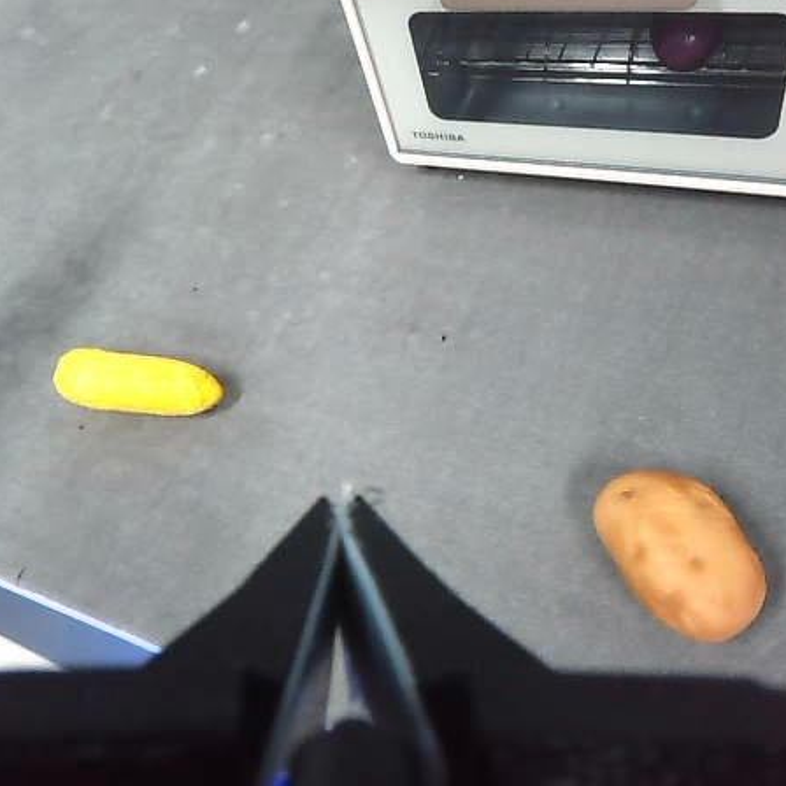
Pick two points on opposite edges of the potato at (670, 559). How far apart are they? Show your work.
Physical span ≈ 6.0 cm
Endpoints: (628, 585), (736, 520)
Apparent span = √((736 − 628)² + (585 − 520)²) = 126 px
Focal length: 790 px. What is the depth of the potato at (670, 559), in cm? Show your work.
Distance from the camera = focal length × physical span ÷ apparent span = 790 × 6.0 ÷ 126 = 37.6 cm
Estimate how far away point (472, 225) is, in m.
0.592
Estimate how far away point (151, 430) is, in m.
0.572
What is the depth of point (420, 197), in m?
0.620
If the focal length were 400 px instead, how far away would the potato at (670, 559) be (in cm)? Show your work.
Distance from the camera = focal length × physical span ÷ apparent span = 400 × 6.0 ÷ 126 = 19.0 cm
